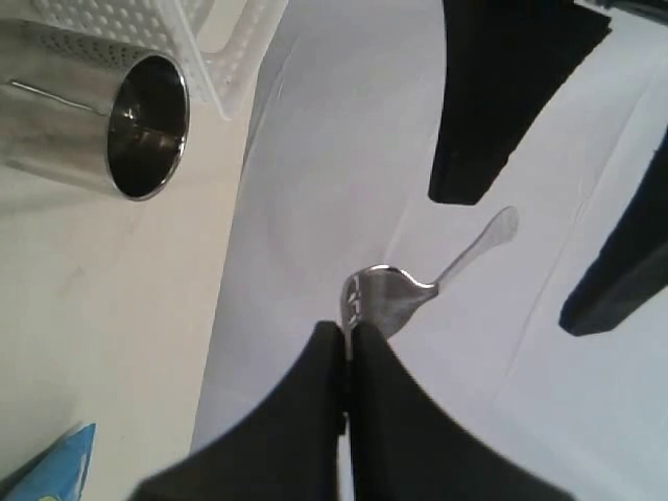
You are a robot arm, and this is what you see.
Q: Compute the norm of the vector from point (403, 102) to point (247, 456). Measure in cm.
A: 82 cm.
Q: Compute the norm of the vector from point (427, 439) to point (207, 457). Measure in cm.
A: 3 cm.
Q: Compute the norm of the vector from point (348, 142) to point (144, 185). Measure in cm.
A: 64 cm.
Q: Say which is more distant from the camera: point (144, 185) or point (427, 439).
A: Point (144, 185).
